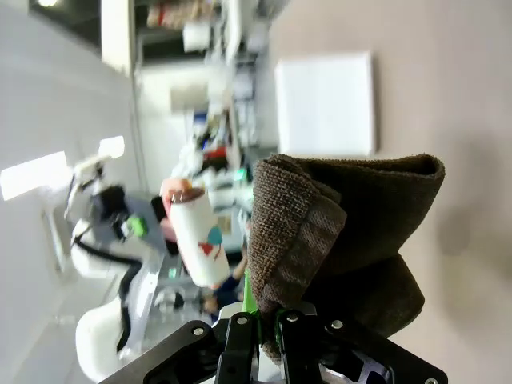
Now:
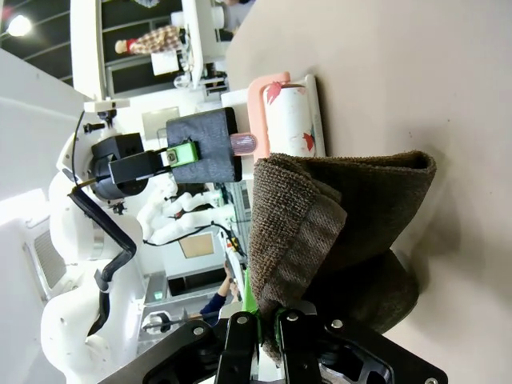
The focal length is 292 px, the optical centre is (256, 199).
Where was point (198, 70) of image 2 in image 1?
[232, 48]
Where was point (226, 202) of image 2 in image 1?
[249, 182]
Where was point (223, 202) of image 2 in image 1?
[247, 182]
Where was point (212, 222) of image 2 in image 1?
[234, 202]
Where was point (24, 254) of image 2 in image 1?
[42, 222]
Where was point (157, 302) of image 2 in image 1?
[171, 280]
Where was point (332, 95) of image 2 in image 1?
[388, 80]
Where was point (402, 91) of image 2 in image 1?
[463, 83]
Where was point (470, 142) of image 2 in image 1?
out of view
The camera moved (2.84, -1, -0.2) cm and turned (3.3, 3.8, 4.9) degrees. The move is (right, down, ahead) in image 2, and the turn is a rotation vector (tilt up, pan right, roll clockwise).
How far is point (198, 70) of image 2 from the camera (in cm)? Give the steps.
In image 1: (232, 48)
Lens distortion: too large to triangulate
Estimated depth ≈ 142.6 cm
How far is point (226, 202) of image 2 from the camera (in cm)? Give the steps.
In image 1: (249, 182)
Lens distortion: small
Corrected for the turn = (249, 182) rotated by (-3.3, -3.8, -4.9) degrees = (229, 200)
Parallax in x = 229 - 226 = 3 px, too small to triangulate
Estimated depth ≈ 243.7 cm
